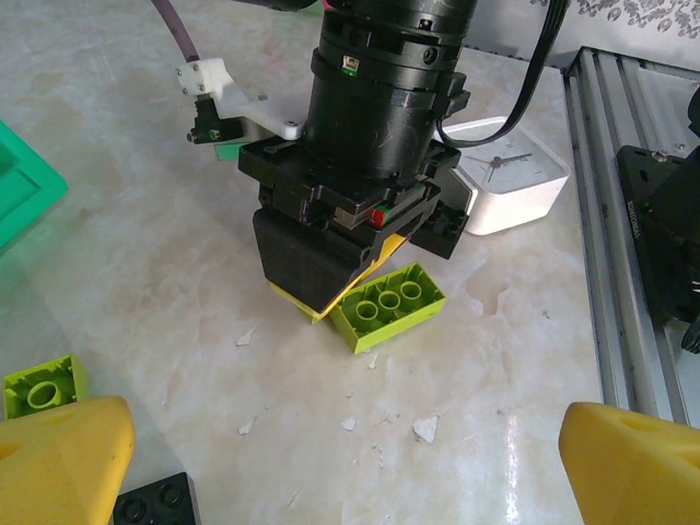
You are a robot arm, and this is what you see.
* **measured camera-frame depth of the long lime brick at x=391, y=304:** 26.8 centimetres
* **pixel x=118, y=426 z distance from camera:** 8.9 centimetres
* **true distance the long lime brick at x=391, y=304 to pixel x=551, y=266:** 13.5 centimetres
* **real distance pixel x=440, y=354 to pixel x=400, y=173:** 12.9 centimetres
